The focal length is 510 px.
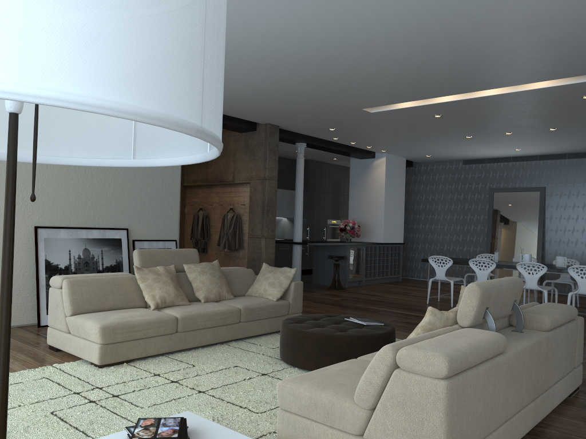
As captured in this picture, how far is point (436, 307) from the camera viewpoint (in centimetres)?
828

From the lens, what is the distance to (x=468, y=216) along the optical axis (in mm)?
12149

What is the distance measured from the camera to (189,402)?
343 cm

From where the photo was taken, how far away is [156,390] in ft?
12.0

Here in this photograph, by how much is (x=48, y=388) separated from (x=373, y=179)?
30.3ft

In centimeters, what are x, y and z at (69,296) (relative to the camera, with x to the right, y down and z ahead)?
(-198, 69, 451)

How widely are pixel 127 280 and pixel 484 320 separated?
3.40 meters

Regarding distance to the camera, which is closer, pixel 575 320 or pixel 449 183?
pixel 575 320

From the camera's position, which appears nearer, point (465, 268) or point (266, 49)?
point (266, 49)

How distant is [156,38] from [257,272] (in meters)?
8.20

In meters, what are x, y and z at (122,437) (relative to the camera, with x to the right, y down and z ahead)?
(-0.82, 1.05, 2.45)

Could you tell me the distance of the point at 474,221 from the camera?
1206cm

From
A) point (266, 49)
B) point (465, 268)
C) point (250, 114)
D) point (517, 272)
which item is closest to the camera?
point (266, 49)

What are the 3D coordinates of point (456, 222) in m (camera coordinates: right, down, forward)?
(3.99, 0.06, 12.34)

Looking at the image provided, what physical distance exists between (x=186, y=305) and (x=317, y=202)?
27.9ft

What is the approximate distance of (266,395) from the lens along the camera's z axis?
3620 millimetres

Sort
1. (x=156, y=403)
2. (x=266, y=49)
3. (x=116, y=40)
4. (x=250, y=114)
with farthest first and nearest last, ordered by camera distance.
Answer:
(x=250, y=114) → (x=266, y=49) → (x=156, y=403) → (x=116, y=40)

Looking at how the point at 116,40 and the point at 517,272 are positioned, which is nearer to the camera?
the point at 116,40

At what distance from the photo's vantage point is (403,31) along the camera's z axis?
4.50 metres

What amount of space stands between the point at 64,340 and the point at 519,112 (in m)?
6.53

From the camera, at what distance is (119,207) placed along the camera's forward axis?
21.8ft

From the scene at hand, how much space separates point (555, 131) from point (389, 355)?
7640 mm

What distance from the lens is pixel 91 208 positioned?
20.8 feet
